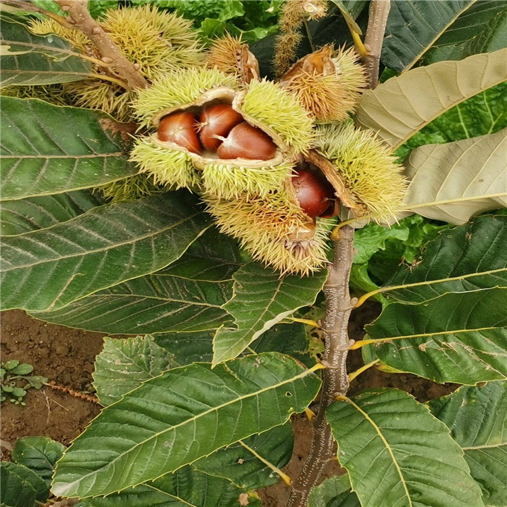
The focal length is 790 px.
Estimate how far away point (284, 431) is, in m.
0.581
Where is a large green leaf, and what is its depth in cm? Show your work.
Location: (182, 422)
Edge pixels: (54, 476), (309, 369)
Apparent size = √((309 − 54)² + (476 − 369)²) = 277 px
Physical size ≈ 15.9 cm
Depth = focal length × physical size / apparent size = 790 × 15.9 / 277 = 45.3 cm
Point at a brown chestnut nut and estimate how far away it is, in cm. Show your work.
Location: (247, 144)
Edge pixels: (222, 143), (276, 145)
Apparent size = √((276 − 222)² + (145 − 143)²) = 54 px
Physical size ≈ 2.7 cm
Depth = focal length × physical size / apparent size = 790 × 2.7 / 54 = 39.5 cm
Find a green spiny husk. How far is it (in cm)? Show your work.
Location: (137, 45)
Edge pixels: (64, 84), (195, 32)
Apparent size = √((195 − 64)² + (84 − 32)²) = 141 px
Physical size ≈ 7.7 cm
Depth = focal length × physical size / apparent size = 790 × 7.7 / 141 = 43.1 cm
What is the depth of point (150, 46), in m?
0.423
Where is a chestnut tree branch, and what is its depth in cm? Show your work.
Location: (340, 300)
Edge pixels: (303, 503), (380, 0)
Apparent size = √((380 − 303)² + (503 − 0)²) = 509 px
Physical size ≈ 31.8 cm
Depth = focal length × physical size / apparent size = 790 × 31.8 / 509 = 49.4 cm
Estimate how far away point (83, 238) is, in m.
0.424
